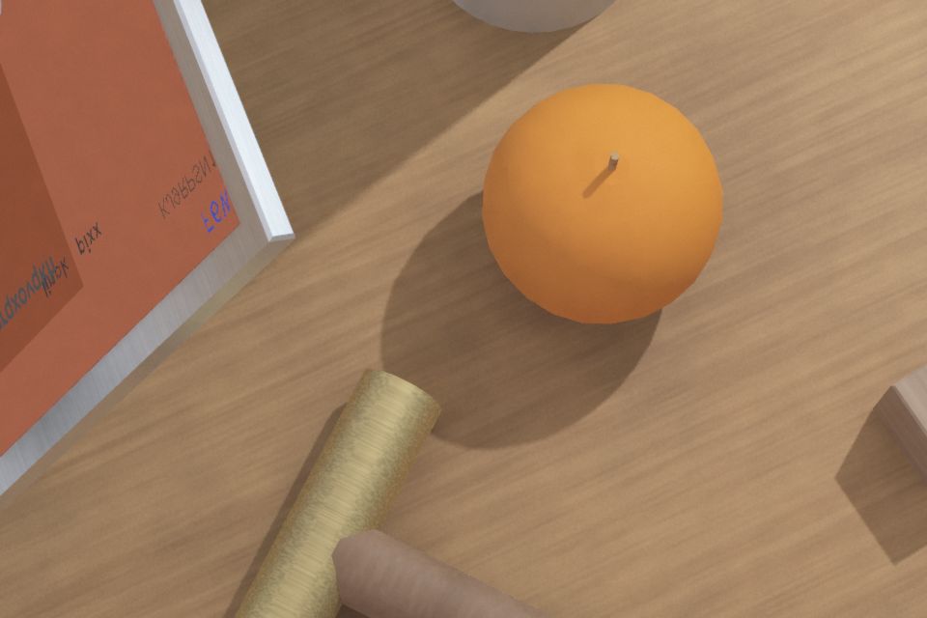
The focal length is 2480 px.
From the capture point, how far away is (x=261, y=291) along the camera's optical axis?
2.580ft

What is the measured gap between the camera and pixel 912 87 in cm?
81.3

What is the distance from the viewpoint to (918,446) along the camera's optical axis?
0.76 metres

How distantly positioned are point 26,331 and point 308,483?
10.7 centimetres

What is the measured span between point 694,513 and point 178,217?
0.23 meters

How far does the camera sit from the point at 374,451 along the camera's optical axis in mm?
746

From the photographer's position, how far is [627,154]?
731 mm

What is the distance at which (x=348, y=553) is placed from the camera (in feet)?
2.42

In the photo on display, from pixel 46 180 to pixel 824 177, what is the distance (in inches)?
10.50

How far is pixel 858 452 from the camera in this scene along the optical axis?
778 mm

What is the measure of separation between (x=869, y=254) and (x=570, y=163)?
121 millimetres

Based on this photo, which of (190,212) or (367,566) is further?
(367,566)

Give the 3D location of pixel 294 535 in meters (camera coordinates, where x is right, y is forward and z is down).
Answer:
(-0.050, 0.740, 0.068)

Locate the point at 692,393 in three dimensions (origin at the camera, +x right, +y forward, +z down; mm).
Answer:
(72, 782, 27)

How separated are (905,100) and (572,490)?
171 mm

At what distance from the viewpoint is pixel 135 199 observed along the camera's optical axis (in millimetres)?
634

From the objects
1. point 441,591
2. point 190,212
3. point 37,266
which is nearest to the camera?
point 190,212

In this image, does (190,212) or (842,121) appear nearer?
(190,212)

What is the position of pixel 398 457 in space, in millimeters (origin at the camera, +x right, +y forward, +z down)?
(-20, 749, 45)

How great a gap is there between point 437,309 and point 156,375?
0.09 metres

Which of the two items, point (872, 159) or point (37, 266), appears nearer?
point (37, 266)

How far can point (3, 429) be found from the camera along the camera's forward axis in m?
0.71

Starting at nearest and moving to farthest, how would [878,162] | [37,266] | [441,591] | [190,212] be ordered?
[190,212]
[37,266]
[441,591]
[878,162]
